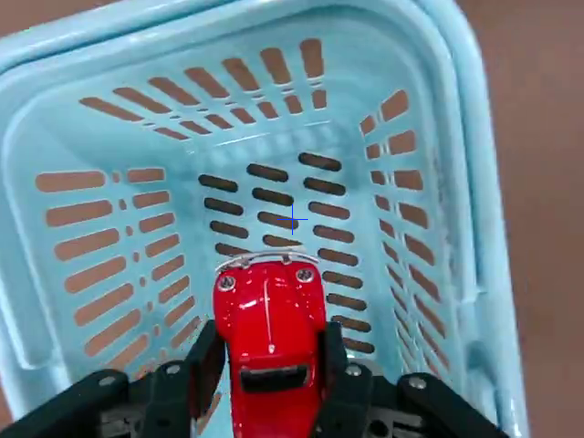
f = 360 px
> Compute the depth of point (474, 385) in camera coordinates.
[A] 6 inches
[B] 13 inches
A
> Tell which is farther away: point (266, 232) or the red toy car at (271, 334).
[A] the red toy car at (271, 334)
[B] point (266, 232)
B
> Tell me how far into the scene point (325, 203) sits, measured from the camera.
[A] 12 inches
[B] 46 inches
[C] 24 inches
A
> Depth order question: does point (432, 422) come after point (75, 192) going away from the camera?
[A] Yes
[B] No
B
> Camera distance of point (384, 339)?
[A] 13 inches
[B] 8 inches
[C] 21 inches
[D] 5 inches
A
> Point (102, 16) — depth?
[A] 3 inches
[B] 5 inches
B
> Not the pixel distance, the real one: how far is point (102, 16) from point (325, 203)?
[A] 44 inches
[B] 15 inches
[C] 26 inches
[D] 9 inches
D
